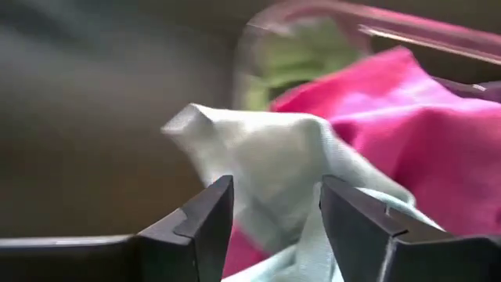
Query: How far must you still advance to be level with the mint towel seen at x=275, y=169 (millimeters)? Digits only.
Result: 16
